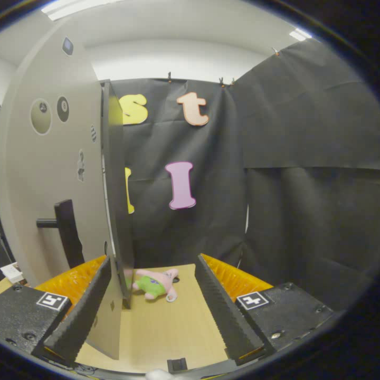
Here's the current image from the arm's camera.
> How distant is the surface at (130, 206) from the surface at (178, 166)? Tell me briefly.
About 0.396 m, straight-line.
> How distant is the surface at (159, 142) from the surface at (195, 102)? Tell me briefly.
About 0.418 m, straight-line.
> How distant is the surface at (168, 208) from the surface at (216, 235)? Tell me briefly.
About 0.409 m, straight-line.
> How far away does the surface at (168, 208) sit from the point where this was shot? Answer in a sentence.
It's roughly 1.039 m from the lens.
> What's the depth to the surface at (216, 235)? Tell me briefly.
Roughly 1.149 m from the viewpoint.
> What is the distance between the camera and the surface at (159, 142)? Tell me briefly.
Roughly 0.995 m.
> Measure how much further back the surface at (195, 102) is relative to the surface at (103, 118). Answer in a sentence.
The gap is 0.631 m.
